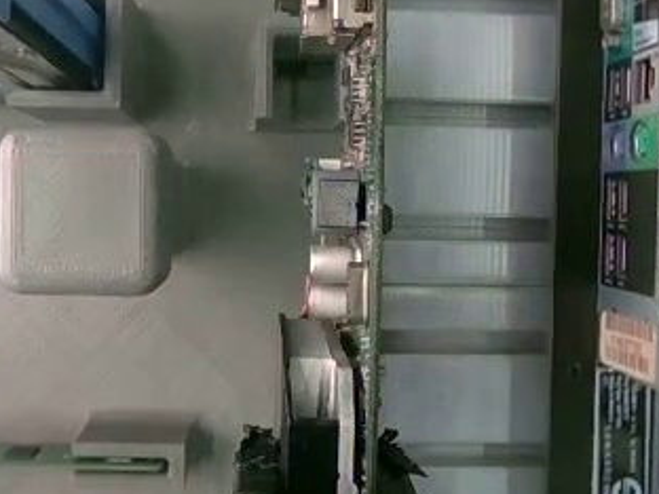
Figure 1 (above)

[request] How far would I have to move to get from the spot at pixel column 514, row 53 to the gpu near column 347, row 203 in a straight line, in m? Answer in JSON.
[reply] {"result_m": 0.173}
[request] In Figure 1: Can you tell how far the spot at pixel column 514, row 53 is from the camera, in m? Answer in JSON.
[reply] {"result_m": 0.292}
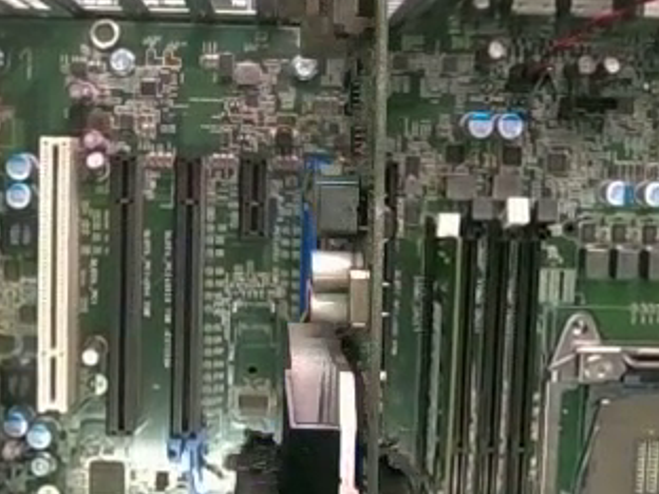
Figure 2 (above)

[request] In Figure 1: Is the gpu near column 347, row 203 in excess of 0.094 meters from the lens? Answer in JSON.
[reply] {"result": true}
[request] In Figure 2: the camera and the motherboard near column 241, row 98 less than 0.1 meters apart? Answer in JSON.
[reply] {"result": false}
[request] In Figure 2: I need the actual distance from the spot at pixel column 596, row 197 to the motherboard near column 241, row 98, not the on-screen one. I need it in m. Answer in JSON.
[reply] {"result_m": 0.119}
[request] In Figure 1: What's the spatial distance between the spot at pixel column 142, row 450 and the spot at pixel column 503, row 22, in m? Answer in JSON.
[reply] {"result_m": 0.188}
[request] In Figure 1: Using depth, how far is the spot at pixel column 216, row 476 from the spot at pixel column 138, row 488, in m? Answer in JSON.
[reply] {"result_m": 0.026}
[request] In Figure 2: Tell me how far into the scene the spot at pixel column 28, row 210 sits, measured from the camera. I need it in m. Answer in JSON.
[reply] {"result_m": 0.258}
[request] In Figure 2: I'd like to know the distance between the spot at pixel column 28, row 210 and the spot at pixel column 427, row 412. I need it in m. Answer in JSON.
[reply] {"result_m": 0.144}
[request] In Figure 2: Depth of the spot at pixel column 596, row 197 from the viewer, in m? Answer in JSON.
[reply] {"result_m": 0.274}
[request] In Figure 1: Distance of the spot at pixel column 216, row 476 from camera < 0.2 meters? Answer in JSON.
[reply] {"result": false}
